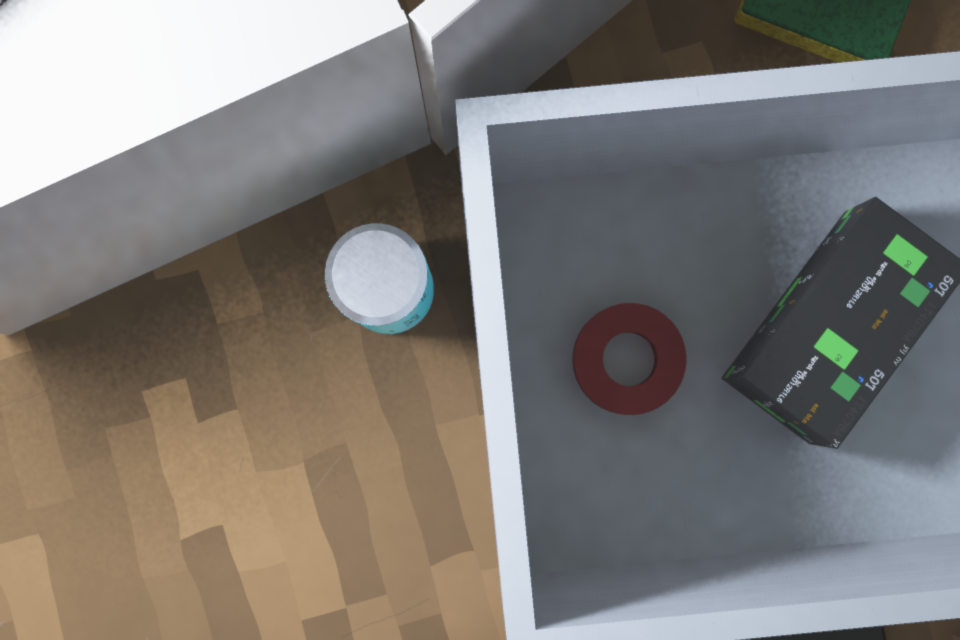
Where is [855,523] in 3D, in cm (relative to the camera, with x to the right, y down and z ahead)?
(22.3, 12.1, 95.4)

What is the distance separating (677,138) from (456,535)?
0.904ft

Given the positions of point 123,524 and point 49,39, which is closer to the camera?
point 49,39

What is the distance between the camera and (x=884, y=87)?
74.8 centimetres

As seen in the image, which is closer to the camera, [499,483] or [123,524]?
[499,483]

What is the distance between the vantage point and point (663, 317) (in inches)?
37.01

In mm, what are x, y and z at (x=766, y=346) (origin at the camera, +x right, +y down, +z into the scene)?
(157, 15, 882)

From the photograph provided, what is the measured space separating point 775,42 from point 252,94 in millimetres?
427

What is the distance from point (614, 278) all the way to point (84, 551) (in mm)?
355

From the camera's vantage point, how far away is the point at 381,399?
0.960 meters

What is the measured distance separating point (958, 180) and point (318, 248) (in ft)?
1.265

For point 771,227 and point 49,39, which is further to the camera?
point 771,227

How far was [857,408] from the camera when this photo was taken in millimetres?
880

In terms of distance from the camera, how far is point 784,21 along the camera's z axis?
36.87 inches

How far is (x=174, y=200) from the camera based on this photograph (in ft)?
2.583

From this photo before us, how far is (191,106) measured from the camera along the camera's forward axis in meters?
0.645

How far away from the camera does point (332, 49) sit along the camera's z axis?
0.646 m

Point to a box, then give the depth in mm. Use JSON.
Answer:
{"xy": [845, 323], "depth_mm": 882}
